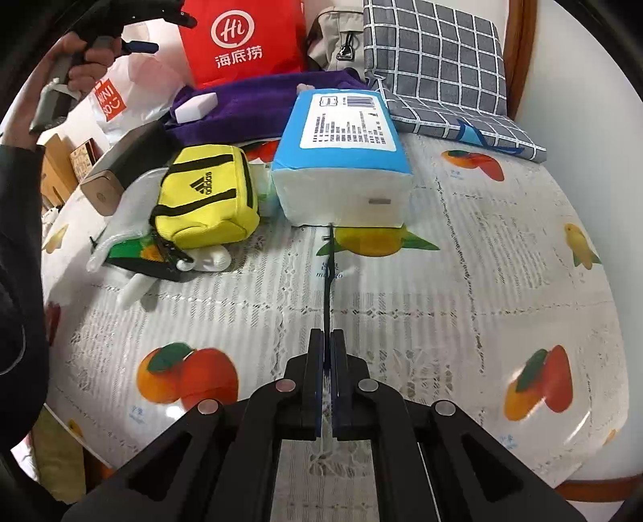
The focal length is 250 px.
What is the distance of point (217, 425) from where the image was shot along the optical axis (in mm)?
57

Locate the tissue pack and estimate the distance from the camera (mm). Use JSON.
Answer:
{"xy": [342, 161], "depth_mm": 139}

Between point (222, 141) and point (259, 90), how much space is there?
0.198 m

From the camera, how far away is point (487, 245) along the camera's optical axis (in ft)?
0.557

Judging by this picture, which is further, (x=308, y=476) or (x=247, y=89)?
(x=247, y=89)

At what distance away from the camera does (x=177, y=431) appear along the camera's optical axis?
51mm

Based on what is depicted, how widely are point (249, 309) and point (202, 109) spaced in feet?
1.195

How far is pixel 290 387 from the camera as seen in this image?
75 millimetres

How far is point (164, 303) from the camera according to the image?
0.512ft

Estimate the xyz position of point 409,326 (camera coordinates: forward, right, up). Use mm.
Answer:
(141, 50, -32)

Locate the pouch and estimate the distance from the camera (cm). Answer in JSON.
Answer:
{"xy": [207, 197], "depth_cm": 15.1}

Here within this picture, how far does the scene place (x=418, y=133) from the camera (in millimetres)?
254

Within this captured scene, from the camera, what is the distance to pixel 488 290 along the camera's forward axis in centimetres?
15.0

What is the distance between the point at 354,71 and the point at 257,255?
0.347 metres

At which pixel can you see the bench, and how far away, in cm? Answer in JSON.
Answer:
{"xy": [462, 281], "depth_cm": 15.4}

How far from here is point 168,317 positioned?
151mm

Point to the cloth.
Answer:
(438, 68)

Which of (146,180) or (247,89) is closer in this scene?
(146,180)

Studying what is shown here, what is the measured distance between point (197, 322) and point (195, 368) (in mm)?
32

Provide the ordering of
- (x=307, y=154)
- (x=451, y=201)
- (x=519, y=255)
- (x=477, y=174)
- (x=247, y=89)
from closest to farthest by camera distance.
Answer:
(x=307, y=154), (x=519, y=255), (x=451, y=201), (x=477, y=174), (x=247, y=89)

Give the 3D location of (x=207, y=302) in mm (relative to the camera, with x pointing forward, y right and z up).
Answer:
(156, -82, -20)
